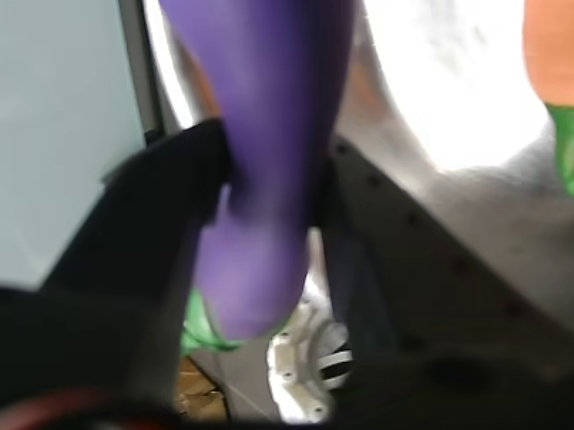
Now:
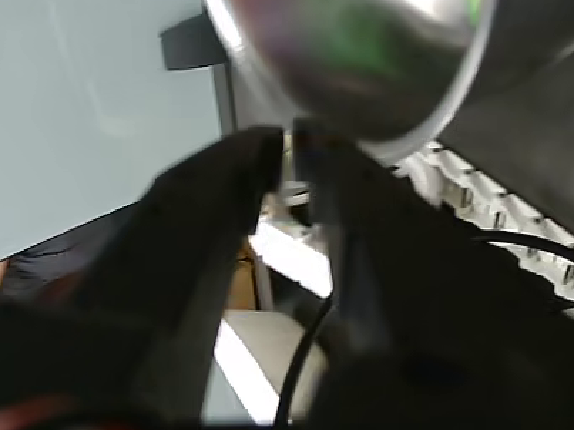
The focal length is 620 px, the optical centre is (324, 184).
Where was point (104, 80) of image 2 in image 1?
[49, 236]
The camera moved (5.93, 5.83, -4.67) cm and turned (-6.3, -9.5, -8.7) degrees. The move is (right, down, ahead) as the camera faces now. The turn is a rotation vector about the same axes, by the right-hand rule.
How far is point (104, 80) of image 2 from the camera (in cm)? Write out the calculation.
Same point in image 1: (49, 236)
Lens distortion: too large to triangulate
Estimated depth: about 53.4 cm
